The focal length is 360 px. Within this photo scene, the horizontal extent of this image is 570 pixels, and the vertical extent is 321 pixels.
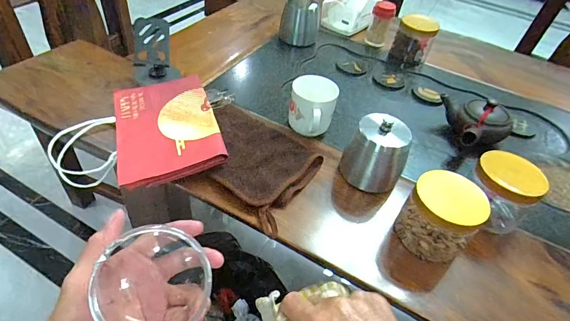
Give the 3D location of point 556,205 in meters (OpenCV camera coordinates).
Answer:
(0.407, 0.067, 0.542)

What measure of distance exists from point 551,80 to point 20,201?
1.645 metres

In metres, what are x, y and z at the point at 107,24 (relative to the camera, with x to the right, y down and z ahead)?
(-0.569, -0.434, 1.128)

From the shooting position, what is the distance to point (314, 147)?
0.561m

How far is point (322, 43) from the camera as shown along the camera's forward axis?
830 millimetres

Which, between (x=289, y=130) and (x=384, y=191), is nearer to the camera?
(x=384, y=191)

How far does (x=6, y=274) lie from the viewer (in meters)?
1.031

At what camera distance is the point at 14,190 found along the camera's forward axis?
122.7cm

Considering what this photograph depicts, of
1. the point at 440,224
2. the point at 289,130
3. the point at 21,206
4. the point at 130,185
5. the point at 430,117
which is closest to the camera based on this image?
the point at 440,224

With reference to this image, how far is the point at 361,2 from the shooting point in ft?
2.721

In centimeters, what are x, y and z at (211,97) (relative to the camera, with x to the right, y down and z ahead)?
(-12.9, -11.1, 62.0)

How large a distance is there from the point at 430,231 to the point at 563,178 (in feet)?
1.065

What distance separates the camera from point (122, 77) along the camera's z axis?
0.628 m

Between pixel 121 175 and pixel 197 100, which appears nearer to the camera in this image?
pixel 121 175

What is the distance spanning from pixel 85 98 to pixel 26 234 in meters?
0.832

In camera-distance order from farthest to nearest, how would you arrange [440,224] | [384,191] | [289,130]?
1. [289,130]
2. [384,191]
3. [440,224]

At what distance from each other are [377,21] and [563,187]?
48.6 cm

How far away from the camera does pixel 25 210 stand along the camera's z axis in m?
1.195

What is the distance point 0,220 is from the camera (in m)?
1.154

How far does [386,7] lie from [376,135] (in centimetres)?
44.7

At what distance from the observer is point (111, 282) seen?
0.304 meters

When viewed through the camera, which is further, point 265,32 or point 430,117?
point 265,32

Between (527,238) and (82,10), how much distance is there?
1.123 m
